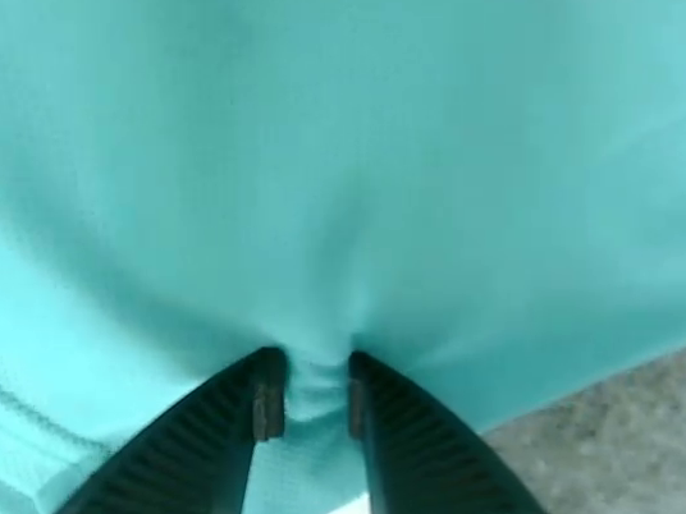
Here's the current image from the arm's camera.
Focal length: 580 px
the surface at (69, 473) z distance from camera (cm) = 12.5
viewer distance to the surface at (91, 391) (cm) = 12.0
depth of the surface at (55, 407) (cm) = 11.9
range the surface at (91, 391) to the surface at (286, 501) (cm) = 5.2
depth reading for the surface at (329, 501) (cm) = 13.7
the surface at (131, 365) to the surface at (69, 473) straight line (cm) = 3.0
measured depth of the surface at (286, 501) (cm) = 13.7
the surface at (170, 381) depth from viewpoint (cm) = 12.3
